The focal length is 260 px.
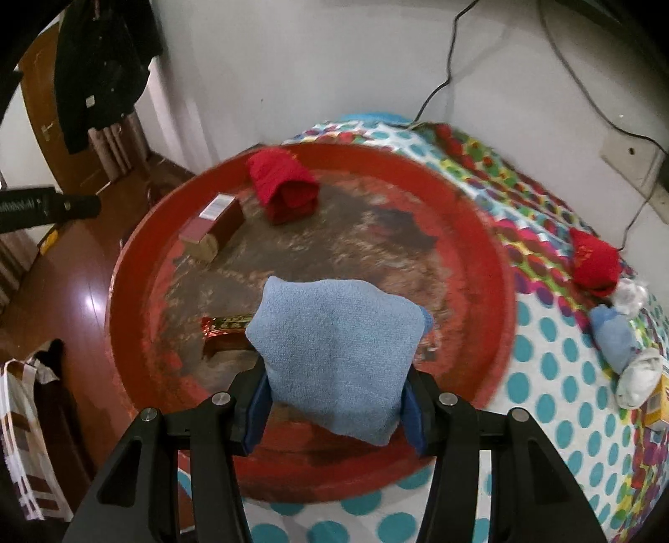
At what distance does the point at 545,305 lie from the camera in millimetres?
179

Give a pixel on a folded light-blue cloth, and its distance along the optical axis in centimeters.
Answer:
(335, 355), 9.4 centimeters

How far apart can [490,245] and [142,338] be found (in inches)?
11.44

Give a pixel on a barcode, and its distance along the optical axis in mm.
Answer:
[217,206], 213 mm

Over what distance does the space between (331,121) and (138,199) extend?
176.4cm

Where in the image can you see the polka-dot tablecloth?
(556, 401)

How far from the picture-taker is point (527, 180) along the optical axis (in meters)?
0.283

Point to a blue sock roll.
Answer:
[615, 338]

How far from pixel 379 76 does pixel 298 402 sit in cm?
48.1

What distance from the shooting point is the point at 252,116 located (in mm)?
618

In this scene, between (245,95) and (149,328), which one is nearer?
(149,328)

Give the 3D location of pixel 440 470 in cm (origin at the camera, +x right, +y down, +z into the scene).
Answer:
(2.7, 4.7, 4.8)

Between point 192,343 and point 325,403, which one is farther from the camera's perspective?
point 192,343

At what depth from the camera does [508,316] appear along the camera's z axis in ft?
0.437

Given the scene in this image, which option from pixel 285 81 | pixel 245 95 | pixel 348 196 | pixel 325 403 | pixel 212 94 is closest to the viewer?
pixel 325 403

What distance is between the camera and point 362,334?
0.313ft

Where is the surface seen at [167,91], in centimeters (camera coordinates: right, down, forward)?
(-87.3, -100.4, 85.0)

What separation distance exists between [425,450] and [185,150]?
160.8 centimetres

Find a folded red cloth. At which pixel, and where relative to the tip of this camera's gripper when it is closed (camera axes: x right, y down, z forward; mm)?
(287, 190), offset (-41, -115, 79)

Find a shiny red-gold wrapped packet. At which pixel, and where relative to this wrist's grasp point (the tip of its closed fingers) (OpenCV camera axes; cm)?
[226,330], offset (-7.0, -0.6, 2.4)

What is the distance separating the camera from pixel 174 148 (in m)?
1.279

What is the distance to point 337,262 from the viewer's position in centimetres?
20.9

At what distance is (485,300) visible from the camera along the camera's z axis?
0.171 metres
